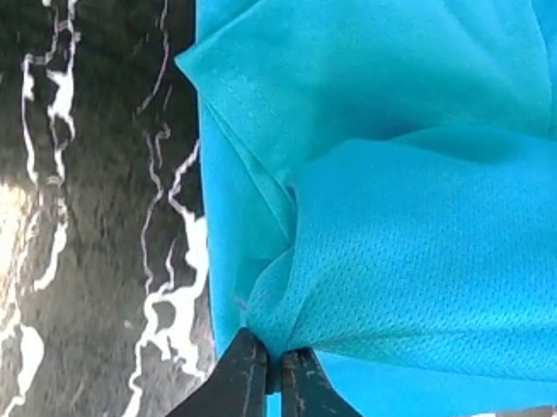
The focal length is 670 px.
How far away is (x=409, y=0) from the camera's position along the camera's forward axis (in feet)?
0.794

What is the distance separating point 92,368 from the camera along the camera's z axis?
25.7cm

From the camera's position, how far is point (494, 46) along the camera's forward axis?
248mm

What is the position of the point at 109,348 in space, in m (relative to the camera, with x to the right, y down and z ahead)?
(-0.066, 0.055, 0.257)

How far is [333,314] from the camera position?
136mm

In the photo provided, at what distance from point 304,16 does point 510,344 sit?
143 mm

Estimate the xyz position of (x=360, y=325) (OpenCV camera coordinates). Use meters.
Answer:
(0.017, 0.024, 0.136)

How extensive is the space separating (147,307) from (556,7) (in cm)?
19.2

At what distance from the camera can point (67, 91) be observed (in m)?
0.244

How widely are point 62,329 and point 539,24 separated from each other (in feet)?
0.702

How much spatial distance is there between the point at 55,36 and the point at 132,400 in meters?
0.140

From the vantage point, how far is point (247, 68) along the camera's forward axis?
0.240 metres

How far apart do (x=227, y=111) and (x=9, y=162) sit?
0.269 feet

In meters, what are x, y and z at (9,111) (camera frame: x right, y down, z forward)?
(-0.097, -0.034, 0.242)

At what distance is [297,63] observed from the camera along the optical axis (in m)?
0.242

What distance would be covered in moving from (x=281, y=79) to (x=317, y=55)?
1.5 cm

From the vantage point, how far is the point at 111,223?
0.251 metres

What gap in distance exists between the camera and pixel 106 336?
25.6cm
